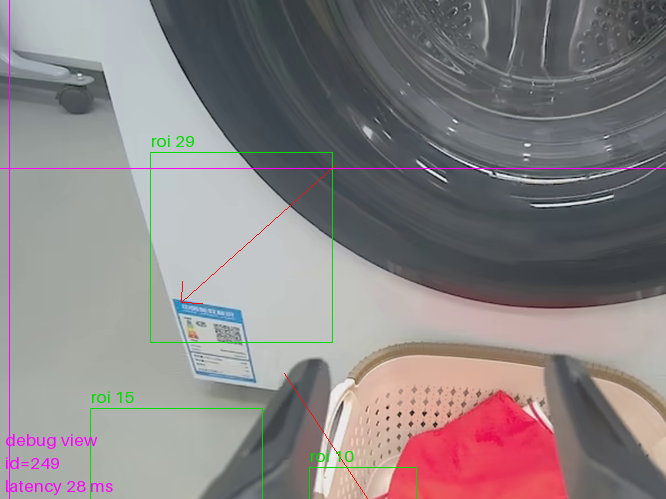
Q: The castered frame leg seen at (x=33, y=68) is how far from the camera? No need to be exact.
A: That's 1223 mm.
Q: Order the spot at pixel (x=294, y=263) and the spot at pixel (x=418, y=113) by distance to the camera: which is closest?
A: The spot at pixel (x=418, y=113), by the look of it.
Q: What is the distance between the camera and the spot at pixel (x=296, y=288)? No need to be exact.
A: I'd say 508 mm.
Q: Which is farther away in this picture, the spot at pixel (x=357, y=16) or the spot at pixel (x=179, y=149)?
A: The spot at pixel (x=179, y=149) is the more distant one.
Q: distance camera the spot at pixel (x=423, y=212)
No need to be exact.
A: 405 mm, roughly.
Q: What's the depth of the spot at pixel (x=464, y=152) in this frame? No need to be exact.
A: Looks like 401 mm.
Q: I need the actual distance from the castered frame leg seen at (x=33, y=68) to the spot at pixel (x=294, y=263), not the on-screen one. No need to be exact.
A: approx 987 mm
